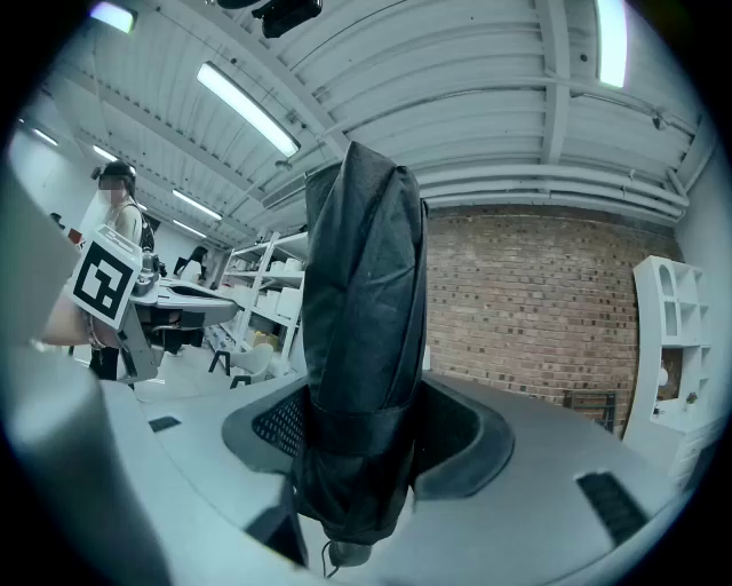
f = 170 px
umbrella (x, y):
[363, 354]
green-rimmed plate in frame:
No.
